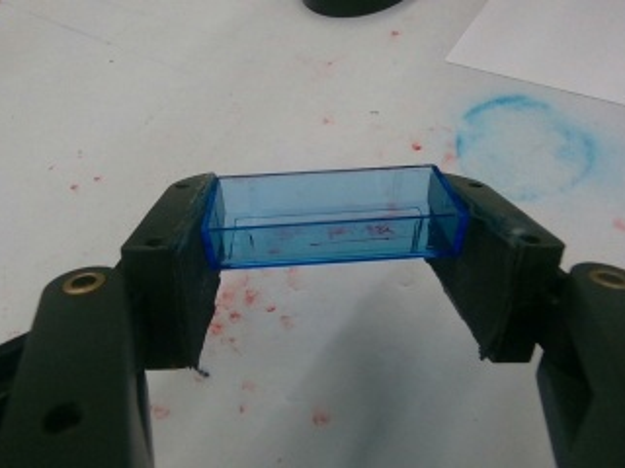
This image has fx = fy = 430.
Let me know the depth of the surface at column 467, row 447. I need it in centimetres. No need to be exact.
Around 11 cm.
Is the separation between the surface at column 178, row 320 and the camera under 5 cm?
No.
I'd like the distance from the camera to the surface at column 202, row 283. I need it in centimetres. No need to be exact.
Around 9 cm.
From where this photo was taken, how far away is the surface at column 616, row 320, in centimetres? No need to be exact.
Around 7 cm.
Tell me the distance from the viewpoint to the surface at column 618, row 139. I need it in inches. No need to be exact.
Around 6 in.
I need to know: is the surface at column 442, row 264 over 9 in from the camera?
No.
